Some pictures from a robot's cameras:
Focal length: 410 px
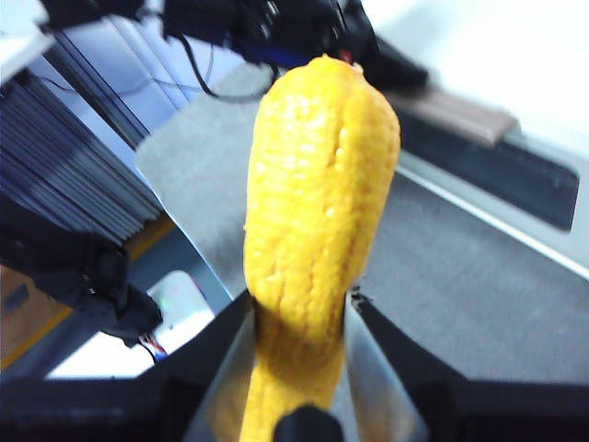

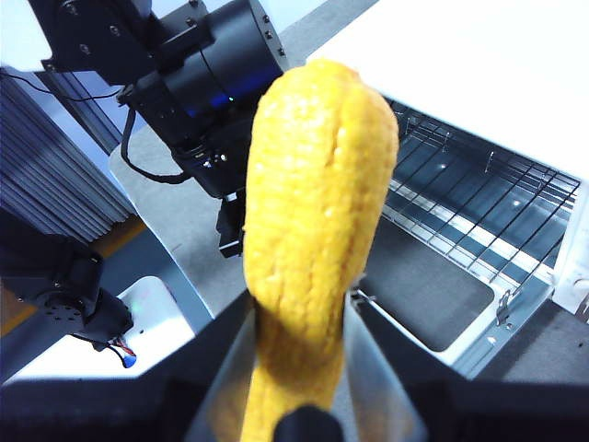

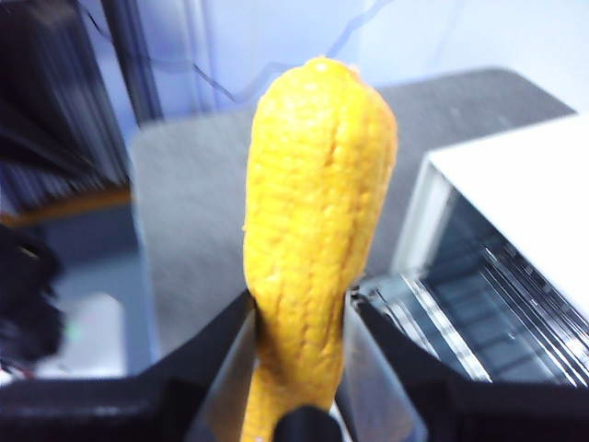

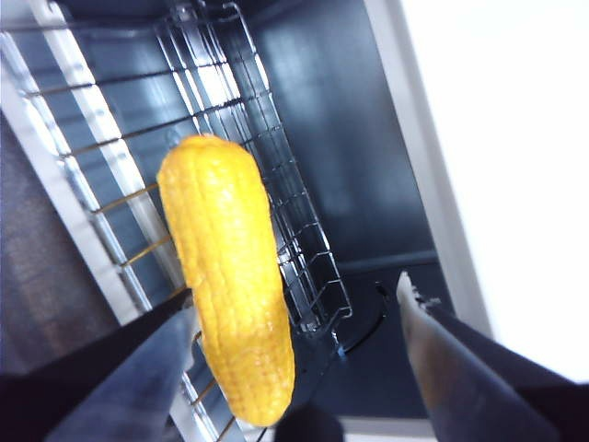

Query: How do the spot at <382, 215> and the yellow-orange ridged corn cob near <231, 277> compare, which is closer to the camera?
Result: The yellow-orange ridged corn cob near <231, 277>.
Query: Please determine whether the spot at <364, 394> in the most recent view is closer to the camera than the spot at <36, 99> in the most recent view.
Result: No.
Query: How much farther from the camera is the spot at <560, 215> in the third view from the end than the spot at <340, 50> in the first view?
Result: 10.9 cm.
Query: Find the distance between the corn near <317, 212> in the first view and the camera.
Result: 11.1 cm.
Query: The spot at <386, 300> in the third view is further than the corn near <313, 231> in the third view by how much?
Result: 36.6 cm.
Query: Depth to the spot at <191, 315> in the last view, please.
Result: 10.7 cm.
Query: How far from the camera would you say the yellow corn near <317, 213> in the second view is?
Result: 10.7 cm.
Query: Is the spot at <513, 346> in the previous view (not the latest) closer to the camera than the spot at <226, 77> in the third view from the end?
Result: No.
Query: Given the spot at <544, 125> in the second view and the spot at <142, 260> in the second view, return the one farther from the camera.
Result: The spot at <142, 260> in the second view.
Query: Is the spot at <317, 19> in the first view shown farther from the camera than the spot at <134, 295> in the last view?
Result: Yes.
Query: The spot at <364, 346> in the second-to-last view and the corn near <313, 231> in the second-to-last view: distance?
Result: 3.2 cm.
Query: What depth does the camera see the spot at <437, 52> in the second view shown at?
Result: 38.2 cm.
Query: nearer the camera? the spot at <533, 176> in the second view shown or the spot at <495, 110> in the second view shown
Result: The spot at <495, 110> in the second view shown.
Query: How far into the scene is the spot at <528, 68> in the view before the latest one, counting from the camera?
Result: 80.7 cm.
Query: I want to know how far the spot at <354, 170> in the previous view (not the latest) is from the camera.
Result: 10.4 cm.
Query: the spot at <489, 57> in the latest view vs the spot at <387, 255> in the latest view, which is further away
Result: The spot at <387, 255> in the latest view.
